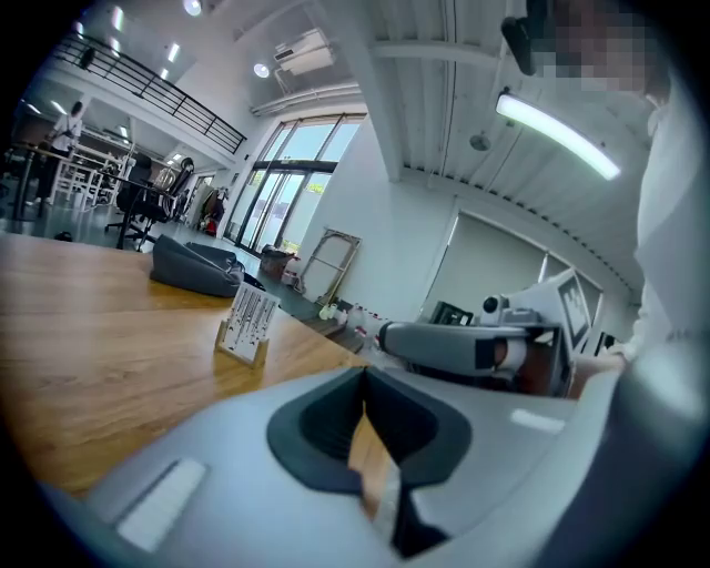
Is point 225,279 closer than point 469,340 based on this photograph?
No

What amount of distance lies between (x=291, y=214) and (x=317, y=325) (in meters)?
2.714

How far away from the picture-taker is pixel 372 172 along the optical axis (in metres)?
2.601

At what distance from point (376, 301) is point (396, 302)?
297mm

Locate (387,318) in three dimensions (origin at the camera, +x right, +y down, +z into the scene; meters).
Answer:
(0.436, 0.511, 2.447)

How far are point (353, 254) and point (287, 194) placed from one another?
8.104 ft

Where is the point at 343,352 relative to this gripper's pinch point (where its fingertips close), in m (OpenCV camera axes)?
(-0.054, 0.152, 0.378)

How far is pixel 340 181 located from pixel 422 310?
103.13 inches

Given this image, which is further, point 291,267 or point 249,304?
point 291,267

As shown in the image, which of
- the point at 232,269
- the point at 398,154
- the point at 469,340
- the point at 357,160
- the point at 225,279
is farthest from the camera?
the point at 357,160

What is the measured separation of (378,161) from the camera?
8.445ft

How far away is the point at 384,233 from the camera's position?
2.512 m

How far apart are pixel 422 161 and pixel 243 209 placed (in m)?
4.557

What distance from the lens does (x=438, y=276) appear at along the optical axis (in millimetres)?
2409

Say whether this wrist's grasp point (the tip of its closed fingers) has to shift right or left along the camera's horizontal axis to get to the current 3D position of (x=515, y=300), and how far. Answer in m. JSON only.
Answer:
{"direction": "right", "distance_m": 0.144}

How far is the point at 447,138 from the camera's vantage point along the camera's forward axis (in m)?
1.456

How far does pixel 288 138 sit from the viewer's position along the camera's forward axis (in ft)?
11.853

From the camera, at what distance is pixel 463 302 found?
2303mm

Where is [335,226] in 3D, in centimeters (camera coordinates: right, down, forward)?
(-38.3, -97.5, 272.8)

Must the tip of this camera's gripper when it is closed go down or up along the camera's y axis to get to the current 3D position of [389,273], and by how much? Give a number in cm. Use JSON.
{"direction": "up", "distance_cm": 22.1}

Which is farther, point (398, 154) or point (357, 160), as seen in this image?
point (357, 160)

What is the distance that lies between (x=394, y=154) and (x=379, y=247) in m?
1.354

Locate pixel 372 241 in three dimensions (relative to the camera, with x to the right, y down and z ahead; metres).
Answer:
(0.214, -0.675, 2.555)

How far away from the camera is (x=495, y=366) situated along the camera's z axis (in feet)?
0.254

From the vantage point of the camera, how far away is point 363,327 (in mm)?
2440

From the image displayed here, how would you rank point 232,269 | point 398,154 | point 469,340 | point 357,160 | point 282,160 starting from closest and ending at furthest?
point 469,340 → point 232,269 → point 398,154 → point 357,160 → point 282,160

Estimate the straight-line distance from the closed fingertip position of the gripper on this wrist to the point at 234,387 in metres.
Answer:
0.252
